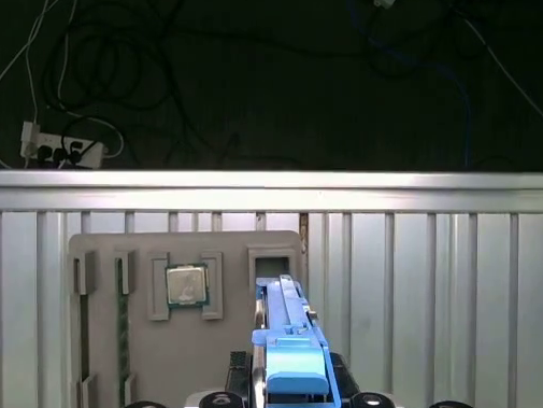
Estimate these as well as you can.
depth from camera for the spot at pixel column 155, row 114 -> 1.208 metres
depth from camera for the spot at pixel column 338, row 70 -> 1.225 metres
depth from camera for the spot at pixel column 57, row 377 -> 0.383 metres
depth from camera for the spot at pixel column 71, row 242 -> 0.376 metres
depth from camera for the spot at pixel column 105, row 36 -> 1.203 metres
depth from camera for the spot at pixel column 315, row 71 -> 1.222 metres
